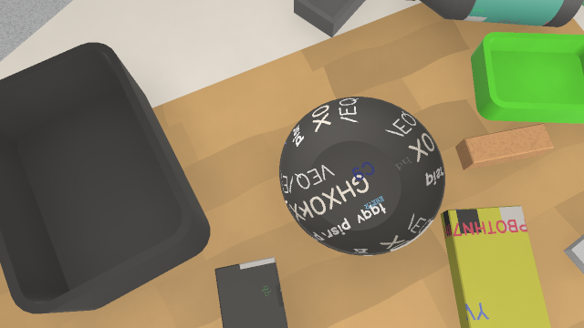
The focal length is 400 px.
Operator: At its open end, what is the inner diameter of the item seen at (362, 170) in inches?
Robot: around 4 inches
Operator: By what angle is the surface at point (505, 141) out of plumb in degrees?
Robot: around 90 degrees
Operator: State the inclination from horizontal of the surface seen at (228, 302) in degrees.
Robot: around 0 degrees
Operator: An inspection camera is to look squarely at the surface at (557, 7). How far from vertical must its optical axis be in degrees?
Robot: around 68 degrees
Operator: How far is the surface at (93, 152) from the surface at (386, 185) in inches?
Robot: around 9 inches
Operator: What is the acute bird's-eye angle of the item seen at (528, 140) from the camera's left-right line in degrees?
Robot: around 11 degrees
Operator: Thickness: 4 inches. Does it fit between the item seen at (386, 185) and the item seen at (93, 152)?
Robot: no
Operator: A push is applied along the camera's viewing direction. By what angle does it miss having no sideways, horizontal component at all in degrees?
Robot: around 18 degrees
